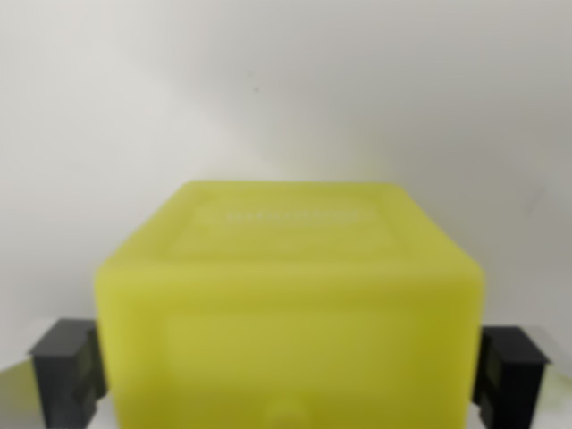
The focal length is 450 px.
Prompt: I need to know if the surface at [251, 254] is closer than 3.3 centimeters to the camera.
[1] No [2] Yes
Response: [1]

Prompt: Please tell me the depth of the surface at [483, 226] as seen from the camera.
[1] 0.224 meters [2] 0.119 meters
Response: [2]

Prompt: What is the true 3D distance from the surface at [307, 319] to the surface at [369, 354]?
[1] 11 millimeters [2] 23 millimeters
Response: [1]

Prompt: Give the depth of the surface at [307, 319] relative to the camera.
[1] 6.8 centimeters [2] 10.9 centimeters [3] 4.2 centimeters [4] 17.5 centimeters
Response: [1]

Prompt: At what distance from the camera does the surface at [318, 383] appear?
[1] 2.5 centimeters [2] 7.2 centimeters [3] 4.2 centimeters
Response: [2]

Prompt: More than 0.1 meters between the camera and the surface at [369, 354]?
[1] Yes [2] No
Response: [2]

